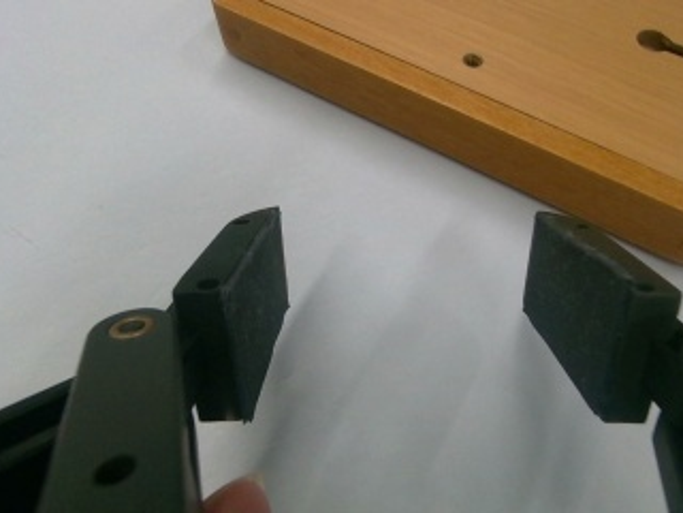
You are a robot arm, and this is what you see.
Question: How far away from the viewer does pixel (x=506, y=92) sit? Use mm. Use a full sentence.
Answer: Pixel (x=506, y=92) has a depth from the camera of 126 millimetres.

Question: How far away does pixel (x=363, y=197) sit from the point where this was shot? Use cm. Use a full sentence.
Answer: The depth of pixel (x=363, y=197) is 14.0 centimetres.

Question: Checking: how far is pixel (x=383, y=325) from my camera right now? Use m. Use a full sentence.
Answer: The distance between the lens and pixel (x=383, y=325) is 0.120 metres.

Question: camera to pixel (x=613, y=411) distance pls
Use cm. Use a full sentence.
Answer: Pixel (x=613, y=411) is at a depth of 7.7 centimetres.

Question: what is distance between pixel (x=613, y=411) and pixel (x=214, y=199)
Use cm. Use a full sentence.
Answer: From pixel (x=613, y=411) to pixel (x=214, y=199) it is 11.5 centimetres.

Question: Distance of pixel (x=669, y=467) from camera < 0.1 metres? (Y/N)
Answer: Y.

